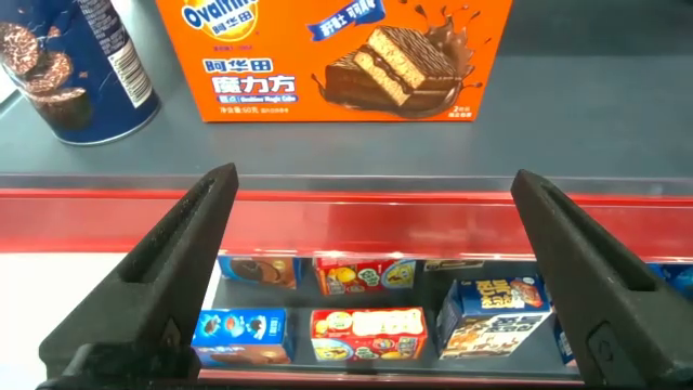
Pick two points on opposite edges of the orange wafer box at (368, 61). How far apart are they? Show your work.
Actual size ≈ 18.3 cm
Edges: (179, 61), (493, 61)
Size in pixels = 493 - 179 = 314 px
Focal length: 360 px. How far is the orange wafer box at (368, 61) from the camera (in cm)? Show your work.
Depth = focal length · actual size / size in pixels = 360 · 18.3 / 314 = 21.0 cm
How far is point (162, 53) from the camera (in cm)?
28.7
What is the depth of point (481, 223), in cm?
19.1
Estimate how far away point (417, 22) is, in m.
0.184
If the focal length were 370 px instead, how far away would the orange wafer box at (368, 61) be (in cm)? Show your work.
Depth = focal length · actual size / size in pixels = 370 · 18.3 / 314 = 21.6 cm
